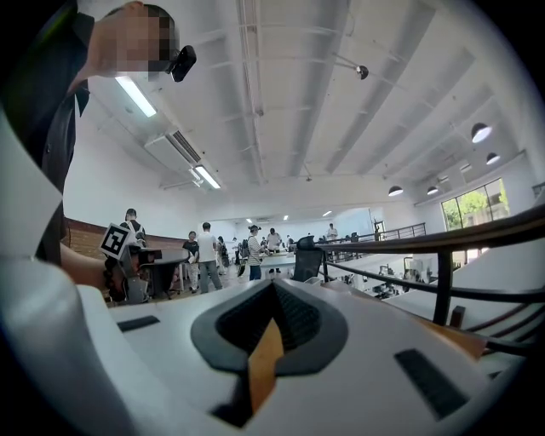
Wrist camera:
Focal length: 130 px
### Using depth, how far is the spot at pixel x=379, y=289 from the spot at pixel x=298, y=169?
Looks like 5.51 meters.

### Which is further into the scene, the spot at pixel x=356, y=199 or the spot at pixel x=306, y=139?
The farther one is the spot at pixel x=356, y=199.

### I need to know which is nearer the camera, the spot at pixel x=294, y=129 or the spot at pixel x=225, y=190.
the spot at pixel x=294, y=129

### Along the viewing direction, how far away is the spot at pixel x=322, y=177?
About 4.69 meters from the camera.

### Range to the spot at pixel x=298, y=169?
I'd say 4.14 meters.

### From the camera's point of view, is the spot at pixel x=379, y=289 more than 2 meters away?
Yep.

